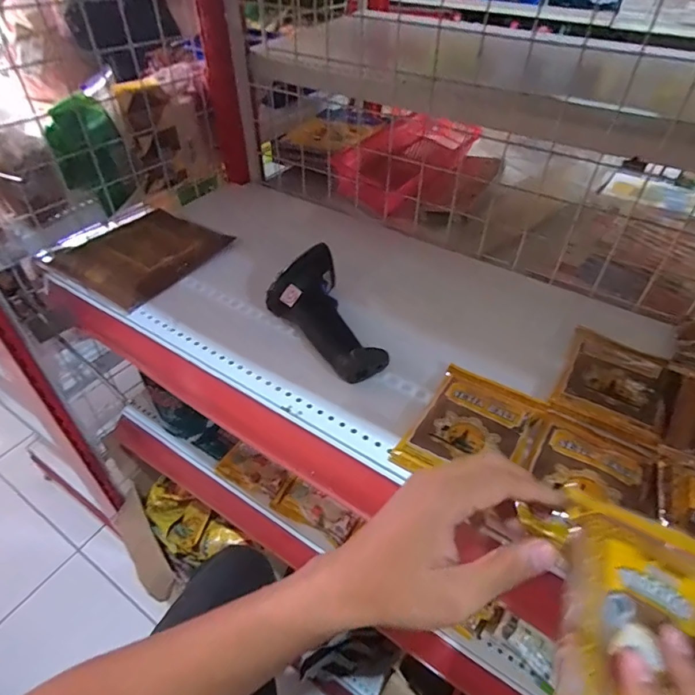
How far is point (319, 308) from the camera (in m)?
0.44
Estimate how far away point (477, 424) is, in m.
0.39
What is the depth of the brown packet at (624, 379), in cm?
44.7
